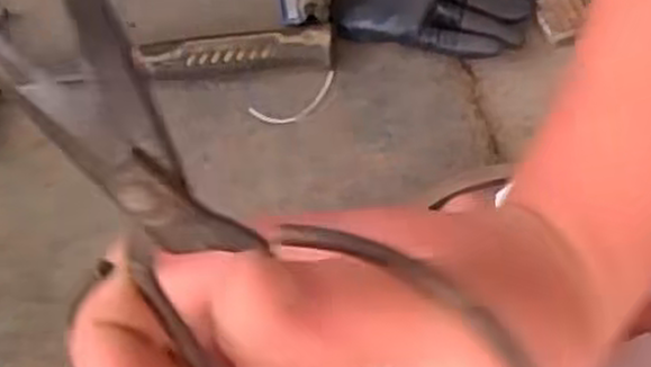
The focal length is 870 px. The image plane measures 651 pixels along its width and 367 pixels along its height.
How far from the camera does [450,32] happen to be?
27.64 inches

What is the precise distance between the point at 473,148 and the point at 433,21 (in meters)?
0.109

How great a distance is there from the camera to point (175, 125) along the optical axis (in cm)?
75.2

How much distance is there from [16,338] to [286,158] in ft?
0.796

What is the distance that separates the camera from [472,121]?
2.321 feet

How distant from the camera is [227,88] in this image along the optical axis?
74.8 cm

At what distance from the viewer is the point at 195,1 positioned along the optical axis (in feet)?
2.556

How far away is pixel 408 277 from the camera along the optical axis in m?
0.193

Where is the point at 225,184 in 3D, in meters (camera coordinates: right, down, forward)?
(-0.077, -0.001, 0.711)

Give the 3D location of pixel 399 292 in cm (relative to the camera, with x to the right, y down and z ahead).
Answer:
(1.6, 2.3, 19.0)

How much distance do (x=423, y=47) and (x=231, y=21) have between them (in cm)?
17.4

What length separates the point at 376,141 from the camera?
2.347 feet

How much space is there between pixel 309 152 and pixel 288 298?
21.46 inches

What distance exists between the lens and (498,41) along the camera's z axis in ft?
2.289

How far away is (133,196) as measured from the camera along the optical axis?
21.3 cm

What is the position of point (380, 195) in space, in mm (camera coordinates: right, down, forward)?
(45, 9, 694)
